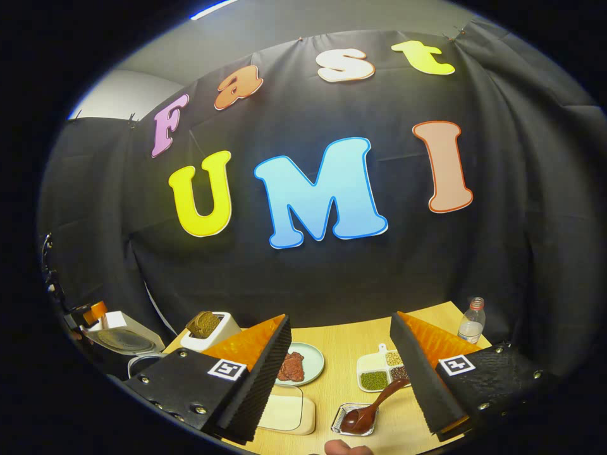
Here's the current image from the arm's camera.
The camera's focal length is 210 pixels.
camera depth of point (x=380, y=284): 0.515 meters
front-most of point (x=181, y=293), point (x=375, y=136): Point (x=375, y=136)
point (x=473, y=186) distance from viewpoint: 0.407 meters
